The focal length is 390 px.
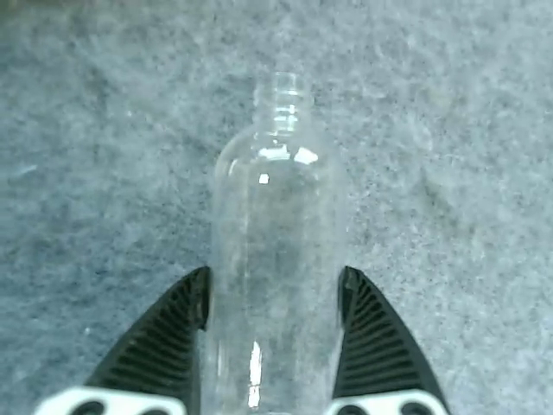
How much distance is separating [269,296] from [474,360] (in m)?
0.081

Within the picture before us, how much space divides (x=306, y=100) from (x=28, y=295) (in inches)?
4.64

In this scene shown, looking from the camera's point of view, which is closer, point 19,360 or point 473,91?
point 19,360

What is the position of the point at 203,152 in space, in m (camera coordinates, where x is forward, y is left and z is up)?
(0.142, 0.030, 0.020)

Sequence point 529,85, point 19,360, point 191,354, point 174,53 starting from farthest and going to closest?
point 529,85 > point 174,53 > point 19,360 > point 191,354

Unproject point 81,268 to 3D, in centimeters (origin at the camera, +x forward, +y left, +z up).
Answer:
(13.1, 6.8, -2.0)

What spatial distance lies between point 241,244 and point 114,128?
0.061m

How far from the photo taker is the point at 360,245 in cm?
14.6

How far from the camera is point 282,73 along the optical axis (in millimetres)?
151

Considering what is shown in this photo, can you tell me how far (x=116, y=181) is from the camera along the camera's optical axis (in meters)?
0.136

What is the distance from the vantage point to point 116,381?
0.274ft

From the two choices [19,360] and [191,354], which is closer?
[191,354]

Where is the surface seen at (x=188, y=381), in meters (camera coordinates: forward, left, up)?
(0.091, 0.023, -0.040)

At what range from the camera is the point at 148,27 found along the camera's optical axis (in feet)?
0.478

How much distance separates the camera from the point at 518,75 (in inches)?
6.55

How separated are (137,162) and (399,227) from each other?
0.099 meters

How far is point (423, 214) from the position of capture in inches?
5.94

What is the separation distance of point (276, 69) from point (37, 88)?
3.36 inches

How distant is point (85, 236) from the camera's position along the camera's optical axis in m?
0.133

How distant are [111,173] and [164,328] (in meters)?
0.063

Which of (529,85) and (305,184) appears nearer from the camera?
(305,184)

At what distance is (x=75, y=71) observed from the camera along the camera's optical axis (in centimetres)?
14.0

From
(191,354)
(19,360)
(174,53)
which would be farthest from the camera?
(174,53)
